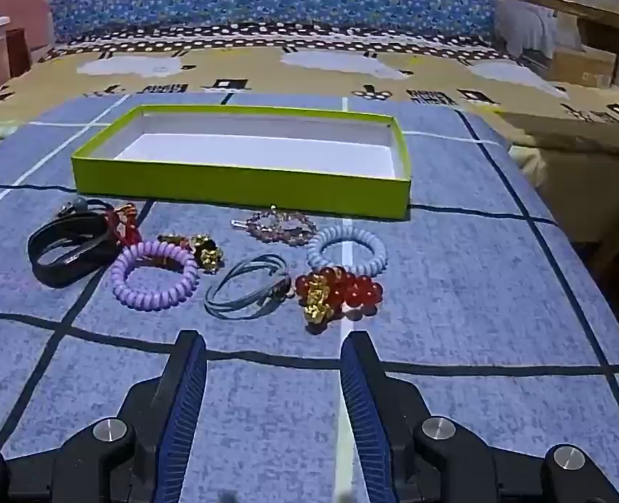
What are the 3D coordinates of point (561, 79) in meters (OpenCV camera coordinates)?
(0.796, -0.518, 1.160)

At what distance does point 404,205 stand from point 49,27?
1.676 metres

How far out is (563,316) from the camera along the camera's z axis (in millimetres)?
254

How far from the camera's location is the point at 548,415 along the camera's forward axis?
19.3 cm

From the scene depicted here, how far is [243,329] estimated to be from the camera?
0.781 feet

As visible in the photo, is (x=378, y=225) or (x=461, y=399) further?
(x=378, y=225)

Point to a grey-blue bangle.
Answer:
[248,297]

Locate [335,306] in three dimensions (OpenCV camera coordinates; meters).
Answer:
(0.015, 0.031, 0.253)

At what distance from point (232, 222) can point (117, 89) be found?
70.6 centimetres

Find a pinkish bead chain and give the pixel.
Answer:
(281, 226)

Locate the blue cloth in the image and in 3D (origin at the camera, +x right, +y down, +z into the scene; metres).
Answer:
(455, 326), at (0.085, 0.044, 0.247)

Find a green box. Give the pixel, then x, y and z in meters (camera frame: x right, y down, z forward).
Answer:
(237, 184), at (-0.054, -0.050, 0.334)

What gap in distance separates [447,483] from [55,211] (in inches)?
14.02

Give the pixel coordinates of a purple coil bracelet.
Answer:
[155, 280]

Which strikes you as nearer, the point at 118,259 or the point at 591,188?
the point at 118,259

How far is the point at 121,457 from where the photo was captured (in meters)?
0.070

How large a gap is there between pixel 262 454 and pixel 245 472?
0.011 m

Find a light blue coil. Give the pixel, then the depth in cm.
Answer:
[348, 248], 30.9 cm

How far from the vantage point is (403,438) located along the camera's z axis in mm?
78

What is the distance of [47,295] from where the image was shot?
0.796 feet

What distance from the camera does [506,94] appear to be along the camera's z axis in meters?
0.951

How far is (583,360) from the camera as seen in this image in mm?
222

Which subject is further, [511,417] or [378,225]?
[378,225]
